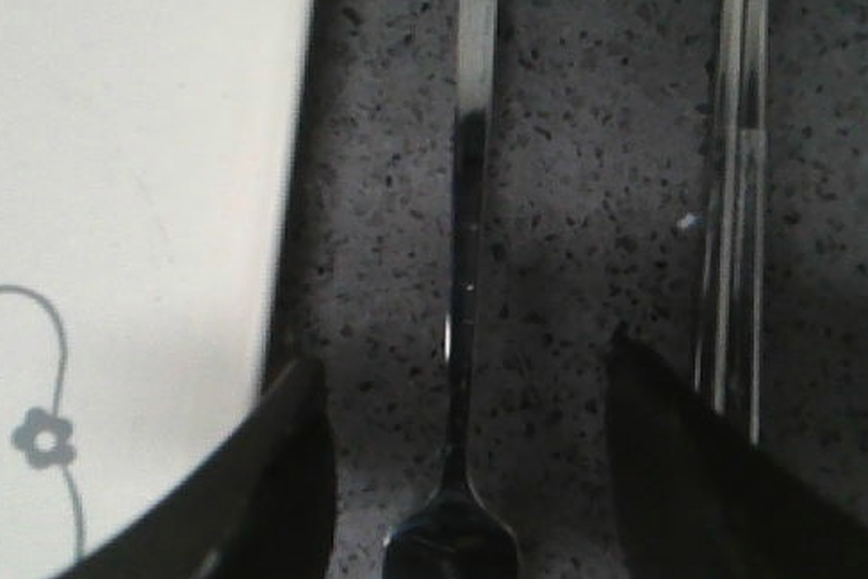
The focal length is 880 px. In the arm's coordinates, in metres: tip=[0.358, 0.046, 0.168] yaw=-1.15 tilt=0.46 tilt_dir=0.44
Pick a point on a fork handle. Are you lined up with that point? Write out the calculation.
Fork handle: pixel (478, 98)
Spot straight below the gripper: (477, 371)
Error right in the picture ≈ 0.001 m
Error up in the picture ≈ 0.052 m
Picture right, in the arm's axes = (cos(yaw), sin(yaw)) = (cos(-1.15), sin(-1.15)) = (0.408, -0.913)
Picture up, in the arm's axes = (-sin(yaw), cos(yaw)) = (0.913, 0.408)
Move = error right × picture right + error up × picture up = 0.001 × (0.408, -0.913) + 0.052 × (0.913, 0.408) = (0.048, 0.020) m
Goal = tip + move = (0.358, 0.046) + (0.048, 0.020) = (0.406, 0.066) m
Length of the move = √(0.048² + 0.020²) = 0.052 m
Lined up (within 0.02 m)? 0.052 ≥ 0.02, so no
